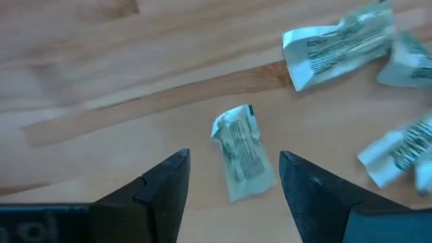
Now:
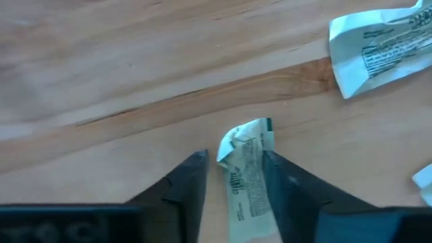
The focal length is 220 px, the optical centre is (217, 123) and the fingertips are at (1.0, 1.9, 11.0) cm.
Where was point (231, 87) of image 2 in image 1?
[214, 82]
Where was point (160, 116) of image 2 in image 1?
[163, 102]
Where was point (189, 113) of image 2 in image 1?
[183, 101]
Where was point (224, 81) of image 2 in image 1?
[209, 77]
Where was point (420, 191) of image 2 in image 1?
[365, 168]
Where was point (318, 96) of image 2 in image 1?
[278, 89]
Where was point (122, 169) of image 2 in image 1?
[134, 145]
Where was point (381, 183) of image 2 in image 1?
[335, 160]
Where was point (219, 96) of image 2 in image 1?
[205, 88]
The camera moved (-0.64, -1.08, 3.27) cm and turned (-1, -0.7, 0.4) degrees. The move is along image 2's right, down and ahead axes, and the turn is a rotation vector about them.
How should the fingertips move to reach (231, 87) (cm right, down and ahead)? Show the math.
In image 1: (214, 82)
Lens distortion: small
With the camera's turn undone = (214, 82) rotated by (1, 0.7, -0.4) degrees = (216, 78)
Parallax in x = 216 - 231 = -15 px
Pixels from centre = 216 - 217 = -1 px
Depth = (focal length × move right - pixels from centre × move ahead) / parallax = (220 × (-0.64) - (-1) × 3.27) / (-15) = (-140.8 - (-3.27)) / (-15) = -137.53 / (-15) = 9.2 cm
Right of the camera = (x - centre x) × depth / focal length = (231 - 217) × 9.2 / 220 = 0.6 cm
Down from the camera = (y - centre y) × depth / focal length = (87 - 123) × 9.2 / 220 = -1.5 cm
Offset = (right, down, depth) - fingertips = (0.6, -1.5, 9.2) - (1.0, 1.9, 11.0) = (-0.4, -3.4, -1.8) cm
Between the fingers? no
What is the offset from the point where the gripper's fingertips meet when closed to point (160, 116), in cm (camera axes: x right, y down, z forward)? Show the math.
In image 1: (163, 102)
Lens distortion: small
With the camera's turn undone = (163, 102) rotated by (1, 0.7, -0.4) degrees = (166, 99)
Parallax in y = 99 - 116 = -17 px
Pixels from centre = 99 - 123 = -24 px
Depth = (focal length × move down - pixels from centre × move ahead) / parallax = (220 × (-1.08) - (-24) × 3.27) / (-17) = (-237.6 - (-78.48)) / (-17) = -159.12 / (-17) = 9.4 cm
Right of the camera = (x - centre x) × depth / focal length = (160 - 217) × 9.4 / 220 = -2.4 cm
Down from the camera = (y - centre y) × depth / focal length = (116 - 123) × 9.4 / 220 = -0.3 cm
Offset = (right, down, depth) - fingertips = (-2.4, -0.3, 9.4) - (1.0, 1.9, 11.0) = (-3.4, -2.2, -1.6) cm
Between the fingers? no
